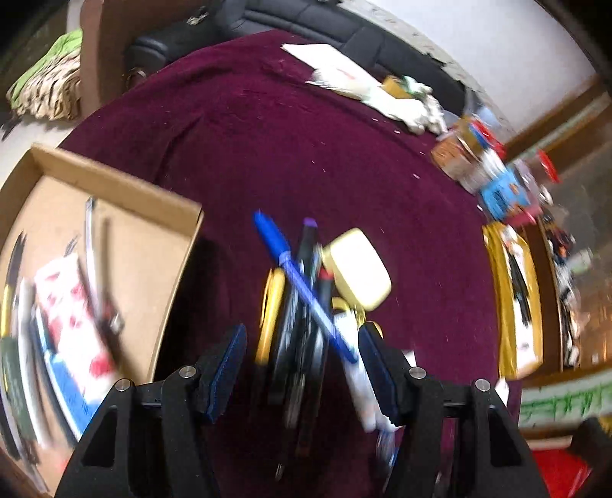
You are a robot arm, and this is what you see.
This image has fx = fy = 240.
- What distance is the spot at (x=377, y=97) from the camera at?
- Around 0.355 meters.
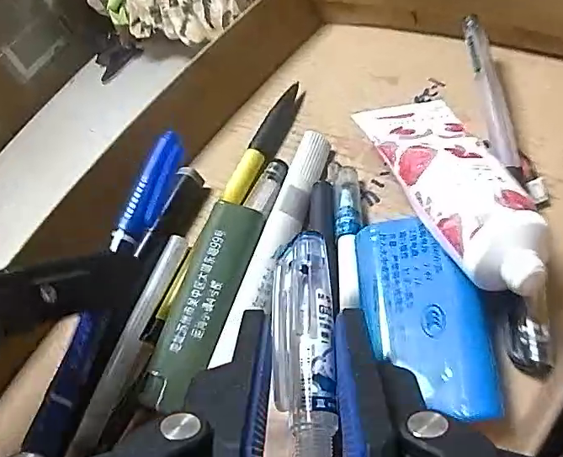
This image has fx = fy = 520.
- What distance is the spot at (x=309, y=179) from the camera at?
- Around 0.195 meters.
